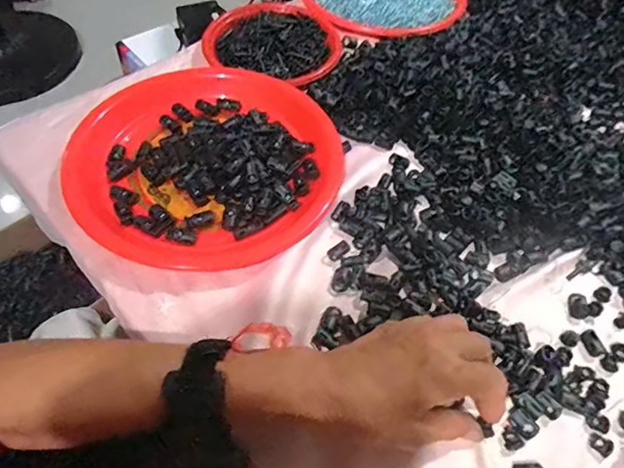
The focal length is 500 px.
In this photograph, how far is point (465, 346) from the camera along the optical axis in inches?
13.37

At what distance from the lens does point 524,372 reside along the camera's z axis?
383 mm

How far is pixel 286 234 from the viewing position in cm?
42.9

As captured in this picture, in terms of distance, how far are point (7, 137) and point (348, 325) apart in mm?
398

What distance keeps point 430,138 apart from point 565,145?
12.9cm

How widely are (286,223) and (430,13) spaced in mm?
376

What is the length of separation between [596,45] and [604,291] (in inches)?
12.62

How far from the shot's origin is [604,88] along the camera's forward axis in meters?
0.578

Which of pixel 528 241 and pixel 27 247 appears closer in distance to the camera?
pixel 528 241

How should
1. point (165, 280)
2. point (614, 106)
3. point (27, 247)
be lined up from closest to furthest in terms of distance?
point (165, 280)
point (614, 106)
point (27, 247)

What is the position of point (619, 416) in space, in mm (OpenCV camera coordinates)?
(222, 132, 373)

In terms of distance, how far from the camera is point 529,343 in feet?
1.314

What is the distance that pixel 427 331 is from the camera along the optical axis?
33.5 cm

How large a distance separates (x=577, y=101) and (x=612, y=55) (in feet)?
0.239

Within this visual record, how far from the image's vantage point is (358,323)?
40.0cm

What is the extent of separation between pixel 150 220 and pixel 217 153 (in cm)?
9.2

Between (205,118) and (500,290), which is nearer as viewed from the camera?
(500,290)

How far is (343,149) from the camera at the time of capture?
510mm

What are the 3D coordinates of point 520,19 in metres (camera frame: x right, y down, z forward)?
(0.255, -0.262, 0.609)

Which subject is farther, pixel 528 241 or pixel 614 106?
pixel 614 106

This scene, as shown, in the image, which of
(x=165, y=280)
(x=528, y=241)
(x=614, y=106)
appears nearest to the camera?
(x=165, y=280)

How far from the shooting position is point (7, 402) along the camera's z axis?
27.8 centimetres

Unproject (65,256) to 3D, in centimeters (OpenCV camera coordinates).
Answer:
(-42.1, 3.9, 83.3)
